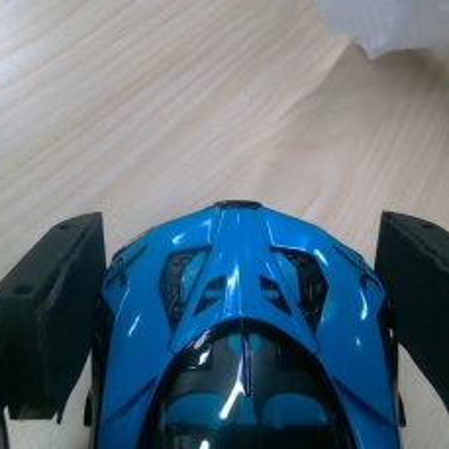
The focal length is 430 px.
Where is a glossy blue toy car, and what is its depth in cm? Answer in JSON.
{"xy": [244, 346], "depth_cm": 7.3}
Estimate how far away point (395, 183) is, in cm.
16.5
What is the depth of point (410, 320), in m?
0.083
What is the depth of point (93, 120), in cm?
16.5
